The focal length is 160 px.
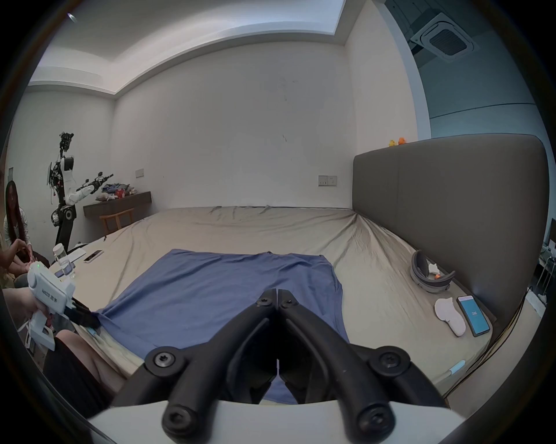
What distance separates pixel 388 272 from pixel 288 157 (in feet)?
4.040

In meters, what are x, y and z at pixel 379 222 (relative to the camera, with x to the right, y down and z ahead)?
(0.646, 0.003, 0.922)

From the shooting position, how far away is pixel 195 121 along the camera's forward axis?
52.45 inches

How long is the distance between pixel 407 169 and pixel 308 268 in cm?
66.5

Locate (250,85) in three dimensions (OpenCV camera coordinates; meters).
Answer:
(-0.268, -1.314, 1.205)

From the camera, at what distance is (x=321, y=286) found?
0.418m

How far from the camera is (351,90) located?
1131 millimetres

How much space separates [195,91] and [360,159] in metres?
1.781

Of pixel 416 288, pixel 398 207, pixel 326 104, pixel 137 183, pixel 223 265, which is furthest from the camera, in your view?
pixel 137 183

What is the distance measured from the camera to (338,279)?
0.461 meters

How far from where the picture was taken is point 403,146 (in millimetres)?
609

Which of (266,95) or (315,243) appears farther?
(266,95)

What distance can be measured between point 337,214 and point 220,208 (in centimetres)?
103.0

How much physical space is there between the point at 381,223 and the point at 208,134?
5.432 ft

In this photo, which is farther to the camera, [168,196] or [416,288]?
[168,196]

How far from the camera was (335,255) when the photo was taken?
0.611 m

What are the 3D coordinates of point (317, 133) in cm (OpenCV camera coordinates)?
(35.3, -79.8, 130.6)

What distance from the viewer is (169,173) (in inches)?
59.15

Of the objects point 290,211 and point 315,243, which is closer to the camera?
point 315,243

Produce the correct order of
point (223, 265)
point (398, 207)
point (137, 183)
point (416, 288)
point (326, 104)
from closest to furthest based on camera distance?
1. point (416, 288)
2. point (223, 265)
3. point (398, 207)
4. point (326, 104)
5. point (137, 183)

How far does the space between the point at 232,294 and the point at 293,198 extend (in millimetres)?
1193

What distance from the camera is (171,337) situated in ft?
0.823

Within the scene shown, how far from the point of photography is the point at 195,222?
106.9 centimetres
